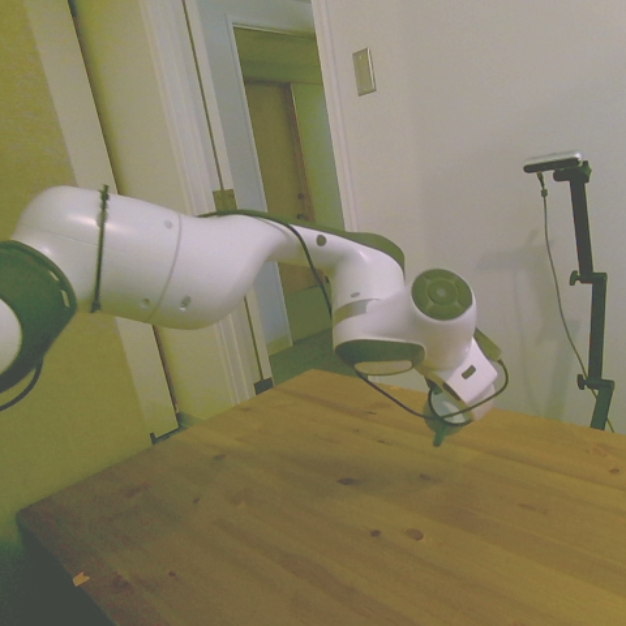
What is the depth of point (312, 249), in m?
0.602
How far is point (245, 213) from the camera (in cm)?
54.8
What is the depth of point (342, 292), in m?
0.634
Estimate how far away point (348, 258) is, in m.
0.638
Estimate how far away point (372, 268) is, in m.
0.634
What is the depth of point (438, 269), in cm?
59.4
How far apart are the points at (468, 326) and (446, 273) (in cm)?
6.7
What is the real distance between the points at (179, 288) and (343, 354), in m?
0.222
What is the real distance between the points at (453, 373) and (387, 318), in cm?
14.8
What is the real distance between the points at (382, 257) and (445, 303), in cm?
11.8
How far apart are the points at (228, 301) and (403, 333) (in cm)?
20.3
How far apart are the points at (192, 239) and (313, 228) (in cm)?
17.5
